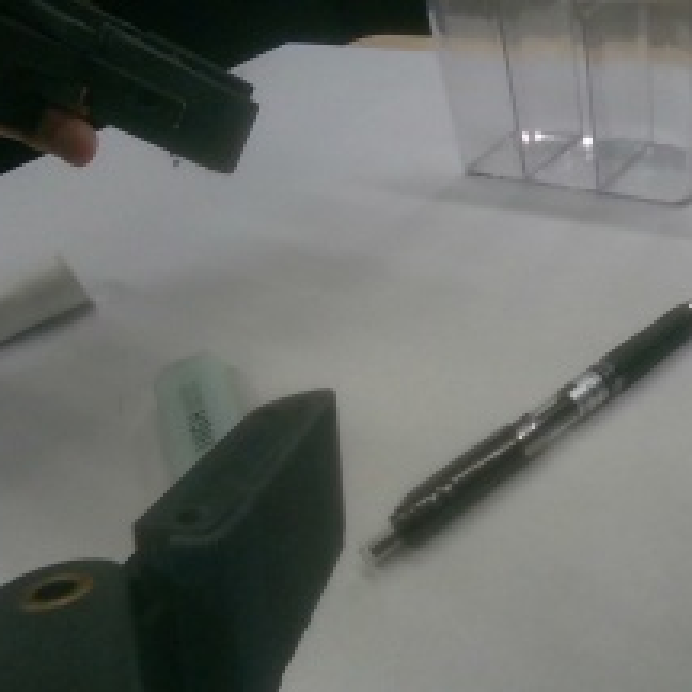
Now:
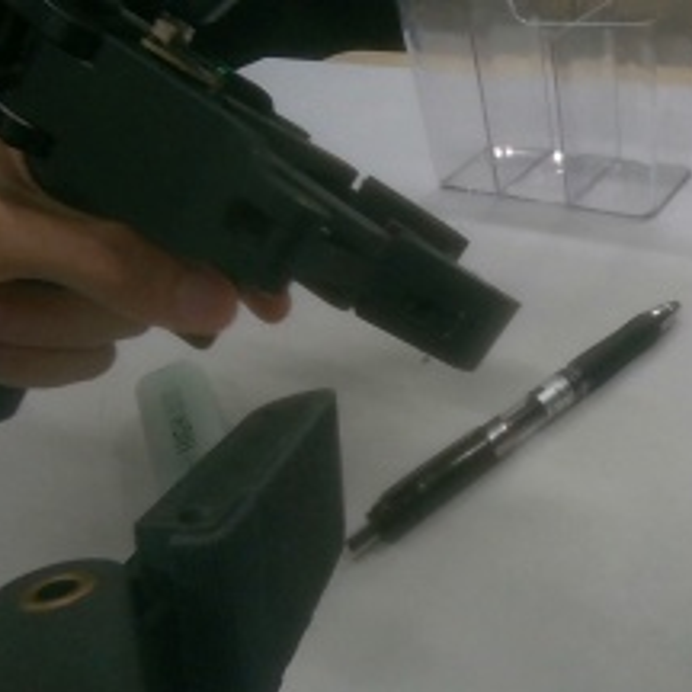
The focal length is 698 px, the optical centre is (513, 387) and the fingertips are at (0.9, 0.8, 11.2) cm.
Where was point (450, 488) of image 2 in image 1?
[477, 490]
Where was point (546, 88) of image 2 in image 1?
[576, 70]
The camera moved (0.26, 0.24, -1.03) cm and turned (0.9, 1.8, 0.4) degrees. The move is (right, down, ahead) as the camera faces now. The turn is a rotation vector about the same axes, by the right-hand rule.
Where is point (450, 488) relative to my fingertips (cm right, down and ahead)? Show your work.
Same point in image 1: (477, 490)
Lens distortion: small
Corrected for the turn = (477, 490) rotated by (-0.9, -1.8, -0.4) degrees = (456, 502)
Shift in y = 502 − 488 = 14 px
Pixels from centre = 502 − 387 = 115 px
Depth = (focal length × move down − pixels from centre × move ahead) / shift = (698 × 0.24 − 115 × (-1.03)) / 14 = (167.52 − (-118.45)) / 14 = 285.97 / 14 = 20.4 cm
Right of the camera = (x − centre x) × depth / focal length = (450 − 513) × 20.4 / 698 = -1.8 cm
Down from the camera = (y − centre y) × depth / focal length = (488 − 387) × 20.4 / 698 = 3.0 cm
From the fingertips = (right, down, depth) − fingertips = (-1.8, 3.0, 20.4) − (0.9, 0.8, 11.2) = (-2.7, 2.2, 9.2) cm
Between the fingers? no
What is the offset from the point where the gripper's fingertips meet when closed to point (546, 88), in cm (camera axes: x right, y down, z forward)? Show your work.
Same point in image 1: (576, 70)
Lens distortion: small
Corrected for the turn = (576, 70) rotated by (-0.9, -1.8, -0.4) degrees = (551, 83)
Shift in x = 551 − 546 = 5 px, too small to triangulate
Depth ≈ 30.8 cm
Right of the camera = (x − centre x) × depth / focal length = (546 − 513) × 30.8 / 698 = 1.5 cm
Down from the camera = (y − centre y) × depth / focal length = (88 − 387) × 30.8 / 698 = -13.2 cm
From the fingertips = (right, down, depth) − fingertips = (1.5, -13.2, 30.8) − (0.9, 0.8, 11.2) = (0.6, -14.0, 19.6) cm
Between the fingers? no
